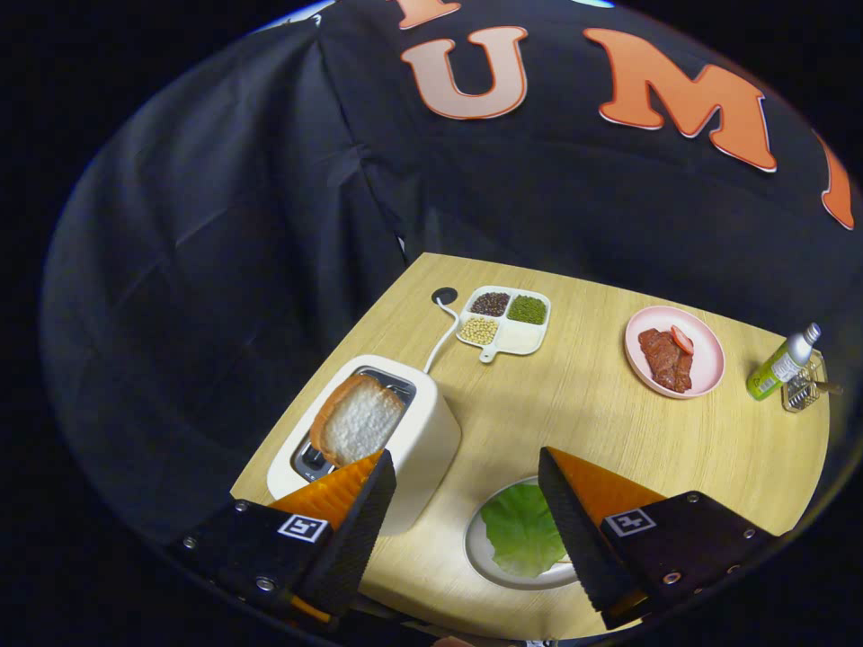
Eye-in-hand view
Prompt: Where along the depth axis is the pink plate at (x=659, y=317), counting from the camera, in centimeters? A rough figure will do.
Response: Close to 48cm.

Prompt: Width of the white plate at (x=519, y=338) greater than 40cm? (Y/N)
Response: N.

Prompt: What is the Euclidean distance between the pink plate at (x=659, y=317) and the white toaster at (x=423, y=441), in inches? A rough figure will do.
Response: My estimate is 19in.

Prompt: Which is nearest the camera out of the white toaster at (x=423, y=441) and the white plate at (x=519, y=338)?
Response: That would be the white toaster.

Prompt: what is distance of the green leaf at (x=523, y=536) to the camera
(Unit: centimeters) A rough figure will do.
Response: Its depth is about 26cm.

